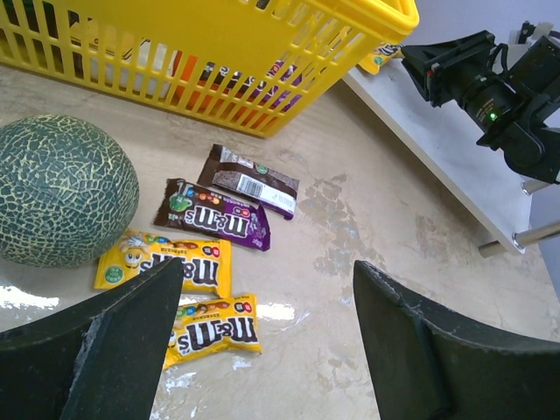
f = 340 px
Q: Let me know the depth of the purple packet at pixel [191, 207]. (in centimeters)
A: 37.2 centimeters
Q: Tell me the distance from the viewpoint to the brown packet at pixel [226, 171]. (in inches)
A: 16.4 inches
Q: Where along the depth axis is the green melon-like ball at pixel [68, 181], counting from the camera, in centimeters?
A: 22.6 centimeters
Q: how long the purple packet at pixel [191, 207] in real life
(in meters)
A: 0.121 meters
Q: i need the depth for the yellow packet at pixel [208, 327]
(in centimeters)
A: 32.0 centimeters
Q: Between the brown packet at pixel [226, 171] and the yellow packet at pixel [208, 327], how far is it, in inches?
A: 7.3 inches
